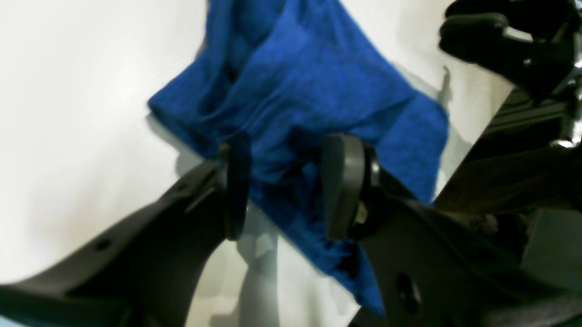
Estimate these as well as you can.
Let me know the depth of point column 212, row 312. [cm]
14.2cm or so.

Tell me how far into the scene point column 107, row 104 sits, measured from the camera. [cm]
It's about 12.6cm away.

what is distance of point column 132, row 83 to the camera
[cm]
It's 13.2cm away.

